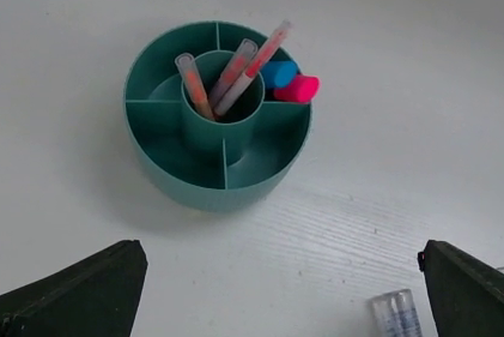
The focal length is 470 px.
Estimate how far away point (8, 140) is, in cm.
41.6
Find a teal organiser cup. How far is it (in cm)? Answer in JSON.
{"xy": [217, 155], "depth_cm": 39.1}
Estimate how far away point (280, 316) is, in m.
0.430
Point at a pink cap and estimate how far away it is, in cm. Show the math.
Pixel: (298, 88)
Edges: (294, 102), (298, 74)
Span in pixels = sqrt((298 - 294)^2 + (102 - 74)^2) = 28 px
Physical span: about 2.3 cm
Distance from the camera = focal length * physical span / span in pixels = 470 * 2.3 / 28 = 38.6 cm
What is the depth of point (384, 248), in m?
0.471
